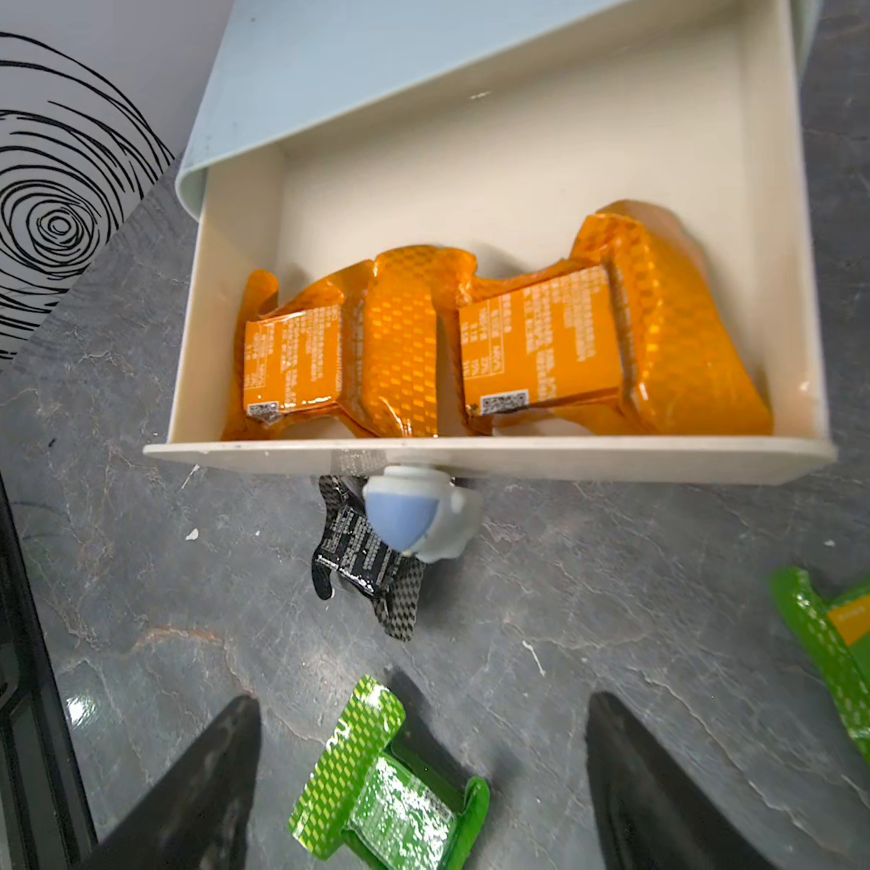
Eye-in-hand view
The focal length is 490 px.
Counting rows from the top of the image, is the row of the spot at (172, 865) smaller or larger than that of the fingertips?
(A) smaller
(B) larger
(B)

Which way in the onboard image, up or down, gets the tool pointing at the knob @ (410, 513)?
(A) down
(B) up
(B)

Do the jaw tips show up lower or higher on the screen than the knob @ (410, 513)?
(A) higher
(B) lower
(B)

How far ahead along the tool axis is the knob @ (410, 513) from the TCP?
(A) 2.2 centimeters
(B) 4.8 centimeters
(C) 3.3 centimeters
(C)

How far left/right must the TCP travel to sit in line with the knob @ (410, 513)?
0.4 centimeters to the left

